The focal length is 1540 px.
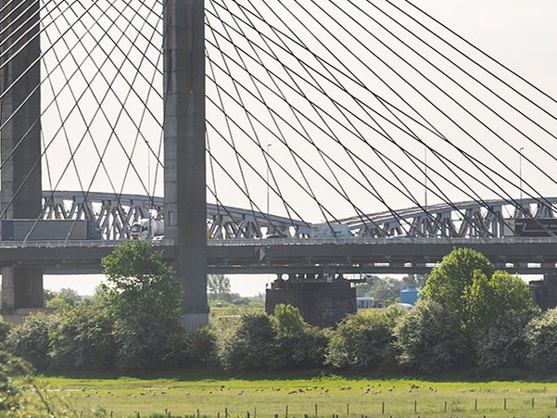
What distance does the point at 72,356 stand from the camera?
6960 centimetres

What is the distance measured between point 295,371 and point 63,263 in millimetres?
14883

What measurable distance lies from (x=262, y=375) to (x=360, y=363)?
4891 mm

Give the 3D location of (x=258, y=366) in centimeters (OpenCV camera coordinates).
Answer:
(-94, 738, 7204)

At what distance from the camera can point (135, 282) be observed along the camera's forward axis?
240 ft

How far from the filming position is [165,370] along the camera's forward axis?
71.8m

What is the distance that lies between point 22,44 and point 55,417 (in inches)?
2102

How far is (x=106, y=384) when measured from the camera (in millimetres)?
67009

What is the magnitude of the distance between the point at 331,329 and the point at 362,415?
70.9 feet

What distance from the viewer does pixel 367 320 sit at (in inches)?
2948

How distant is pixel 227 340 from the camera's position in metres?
72.0

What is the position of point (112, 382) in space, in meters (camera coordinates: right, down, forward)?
(-7.26, 7.62, 68.00)

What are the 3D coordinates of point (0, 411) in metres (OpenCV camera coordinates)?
(-4.40, 3.22, 24.67)

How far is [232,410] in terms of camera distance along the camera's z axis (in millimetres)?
58802

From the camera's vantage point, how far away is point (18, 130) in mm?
77012

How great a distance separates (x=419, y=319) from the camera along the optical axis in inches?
2849
